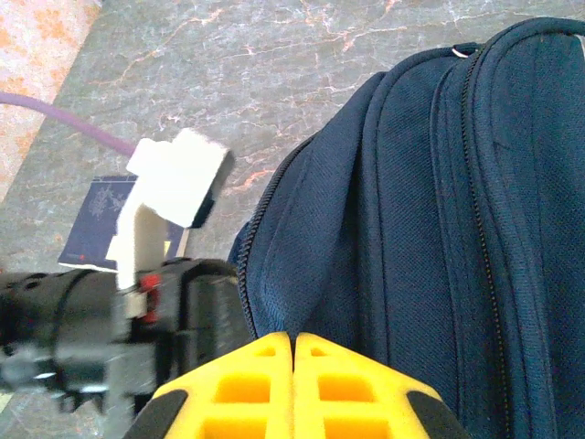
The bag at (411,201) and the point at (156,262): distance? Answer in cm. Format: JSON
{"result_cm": 12.4}
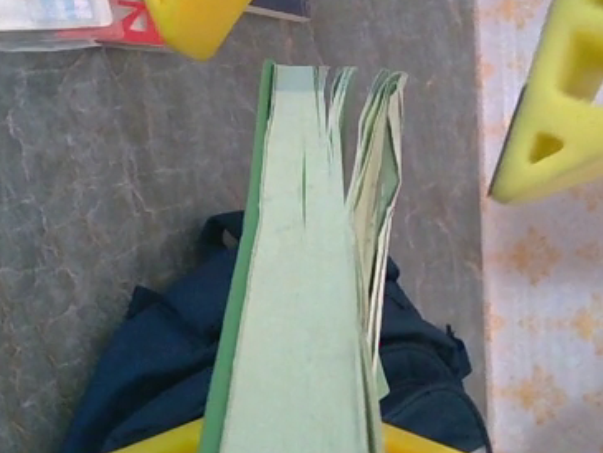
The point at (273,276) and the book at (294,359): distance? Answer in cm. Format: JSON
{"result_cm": 1.2}
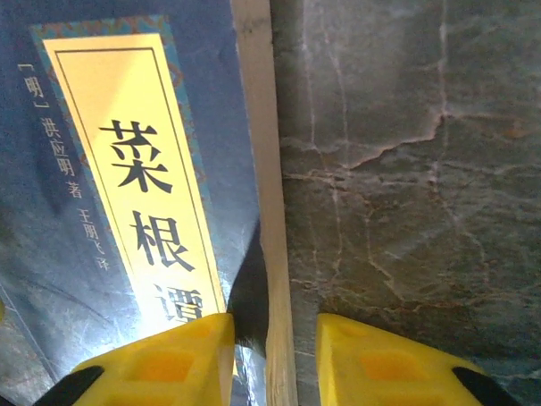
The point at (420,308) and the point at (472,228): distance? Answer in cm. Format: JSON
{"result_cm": 2.3}
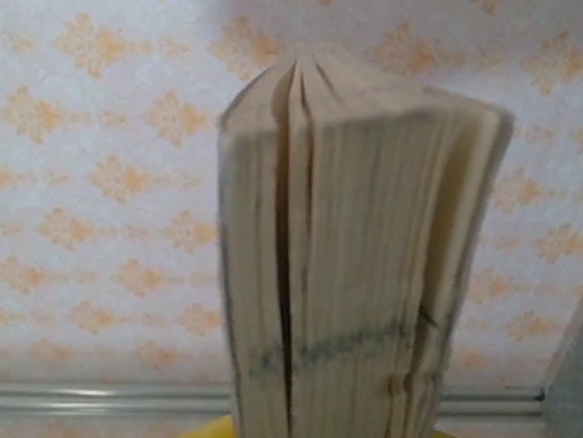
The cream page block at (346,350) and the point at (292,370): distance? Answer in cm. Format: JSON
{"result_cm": 0.5}
